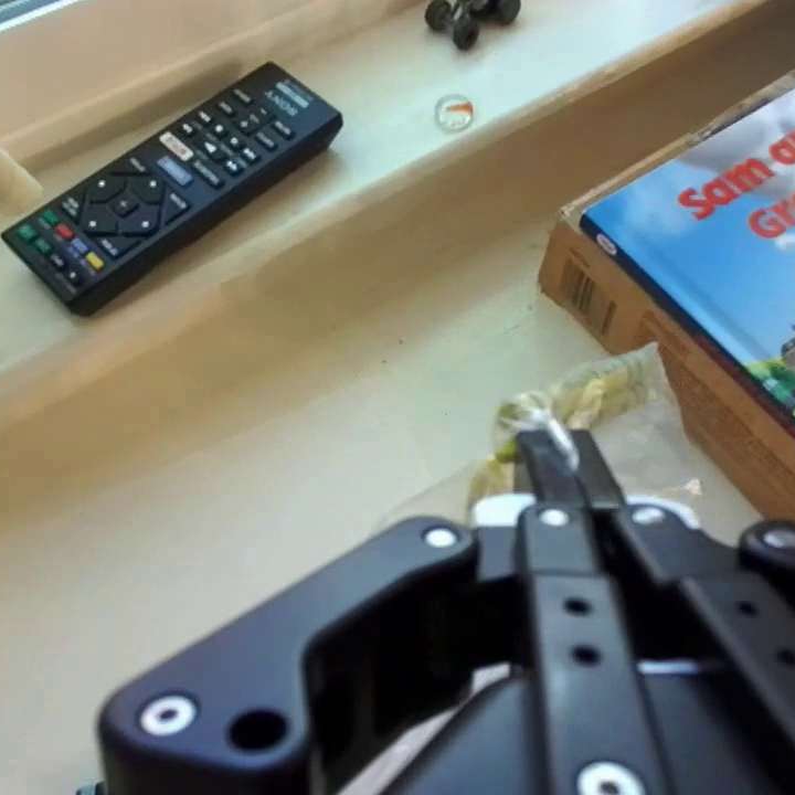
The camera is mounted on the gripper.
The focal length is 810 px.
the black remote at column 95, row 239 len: 13.0 centimetres.
